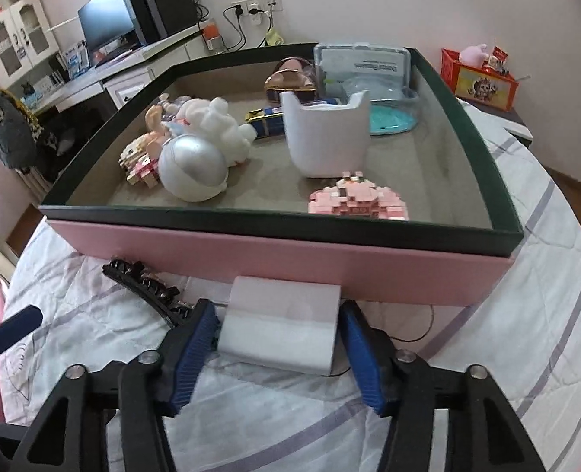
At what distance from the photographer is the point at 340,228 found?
0.288ft

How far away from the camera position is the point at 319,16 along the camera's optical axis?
895 mm

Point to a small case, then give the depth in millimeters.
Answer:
(285, 327), 106 millimeters

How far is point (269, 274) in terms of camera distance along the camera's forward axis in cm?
12.0

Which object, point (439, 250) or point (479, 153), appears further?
point (479, 153)

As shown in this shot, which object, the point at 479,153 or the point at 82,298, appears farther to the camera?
the point at 82,298

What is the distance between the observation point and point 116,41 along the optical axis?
1.032 m

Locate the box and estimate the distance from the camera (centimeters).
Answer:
(280, 258), 10.6 centimeters

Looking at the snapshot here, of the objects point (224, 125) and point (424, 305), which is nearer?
point (424, 305)

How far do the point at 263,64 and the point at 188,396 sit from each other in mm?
296

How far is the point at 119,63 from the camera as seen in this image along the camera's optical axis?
0.735m

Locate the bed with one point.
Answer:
(517, 310)

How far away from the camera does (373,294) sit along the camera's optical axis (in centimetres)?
11.7

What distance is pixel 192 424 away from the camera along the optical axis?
0.097 m

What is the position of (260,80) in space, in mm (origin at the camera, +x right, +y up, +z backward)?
(-32, 173, -259)

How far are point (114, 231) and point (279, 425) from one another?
0.416 ft

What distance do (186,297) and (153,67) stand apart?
1042 millimetres

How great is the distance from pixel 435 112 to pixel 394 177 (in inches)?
2.62

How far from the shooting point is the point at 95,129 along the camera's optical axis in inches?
50.57

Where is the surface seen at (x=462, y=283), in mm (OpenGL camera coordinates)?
(74, -20, -96)
